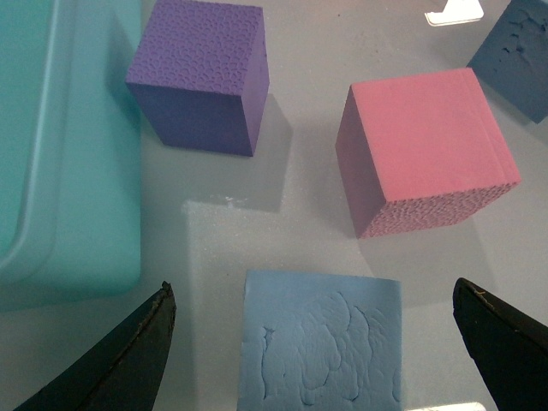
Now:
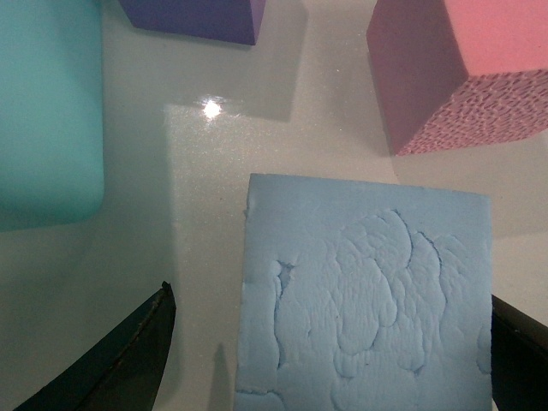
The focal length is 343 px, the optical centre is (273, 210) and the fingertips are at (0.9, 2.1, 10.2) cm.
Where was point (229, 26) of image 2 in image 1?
[232, 143]
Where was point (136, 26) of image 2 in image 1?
[165, 144]
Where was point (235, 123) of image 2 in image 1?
[239, 215]
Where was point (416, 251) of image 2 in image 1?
[353, 319]
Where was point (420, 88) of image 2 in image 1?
[366, 198]
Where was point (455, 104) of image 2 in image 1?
[386, 213]
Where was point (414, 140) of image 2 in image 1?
[368, 230]
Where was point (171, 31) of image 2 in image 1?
[191, 147]
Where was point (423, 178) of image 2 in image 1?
[380, 254]
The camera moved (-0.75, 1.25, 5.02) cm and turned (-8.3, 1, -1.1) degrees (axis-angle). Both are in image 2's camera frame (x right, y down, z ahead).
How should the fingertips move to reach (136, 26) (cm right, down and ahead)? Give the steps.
Same point in image 1: (165, 144)
Lens distortion: small
With the camera's turn undone = (165, 144) rotated by (8.3, -1, 1.1) degrees = (156, 88)
Shift in y = 88 - 26 = 62 px
Pixels from centre = 88 - 210 = -122 px
Depth = (focal length · move down - pixels from centre · move ahead) / shift = (343 · 1.25 - (-122) · 5.02) / 62 = (428.75 - (-612.44)) / 62 = 1041.19 / 62 = 16.8 cm
Right of the camera = (x - centre x) · depth / focal length = (136 - 273) · 16.8 / 343 = -6.7 cm
Down from the camera = (y - centre y) · depth / focal length = (26 - 210) · 16.8 / 343 = -9.0 cm
Offset = (right, down, depth) - fingertips = (-6.7, -9.0, 16.8) - (0.9, 2.1, 10.2) = (-7.6, -11.1, 6.6) cm
Would closing now pinch that exact spot? no
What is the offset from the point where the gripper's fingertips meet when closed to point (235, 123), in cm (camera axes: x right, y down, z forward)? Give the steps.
Same point in image 1: (239, 215)
Lens distortion: small
With the camera's turn undone = (239, 215) rotated by (8.3, -1, 1.1) degrees = (233, 164)
Shift in y = 164 - 123 = 41 px
Pixels from centre = 164 - 210 = -46 px
Depth = (focal length · move down - pixels from centre · move ahead) / shift = (343 · 1.25 - (-46) · 5.02) / 41 = (428.75 - (-230.92)) / 41 = 659.67 / 41 = 16.1 cm
Right of the camera = (x - centre x) · depth / focal length = (235 - 273) · 16.1 / 343 = -1.8 cm
Down from the camera = (y - centre y) · depth / focal length = (123 - 210) · 16.1 / 343 = -4.1 cm
Offset = (right, down, depth) - fingertips = (-1.8, -4.1, 16.1) - (0.9, 2.1, 10.2) = (-2.7, -6.2, 5.9) cm
Would closing now pinch that exact spot? no
